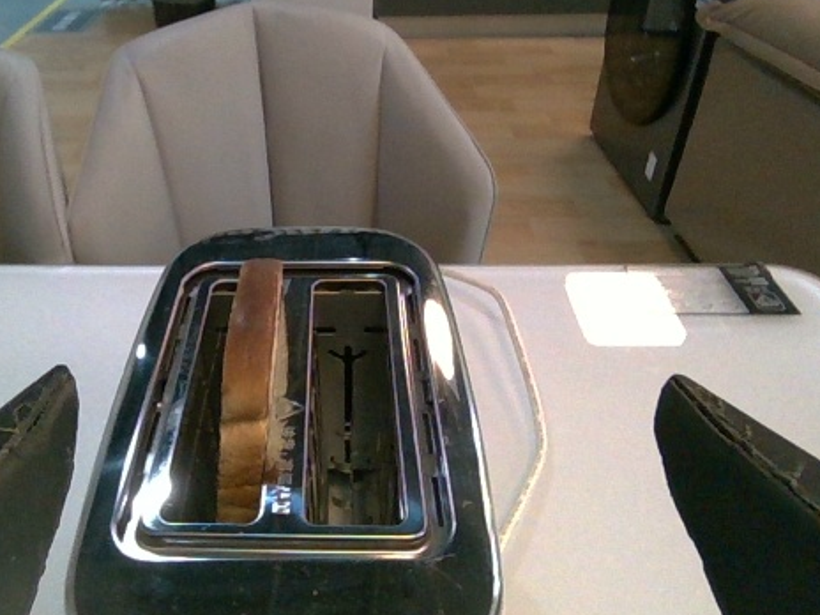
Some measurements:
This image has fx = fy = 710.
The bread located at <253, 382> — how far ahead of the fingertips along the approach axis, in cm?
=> 13.0 centimetres
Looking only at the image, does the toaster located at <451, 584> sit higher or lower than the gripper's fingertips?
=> lower
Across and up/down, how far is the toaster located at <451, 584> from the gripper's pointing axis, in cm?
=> right: 3.9 centimetres; down: 14.2 centimetres
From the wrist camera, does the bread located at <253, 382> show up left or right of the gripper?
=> left
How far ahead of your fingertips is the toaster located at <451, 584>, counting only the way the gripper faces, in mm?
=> 65 millimetres
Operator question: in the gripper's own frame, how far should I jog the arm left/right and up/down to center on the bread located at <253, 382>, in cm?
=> left: 2.9 centimetres; down: 11.3 centimetres
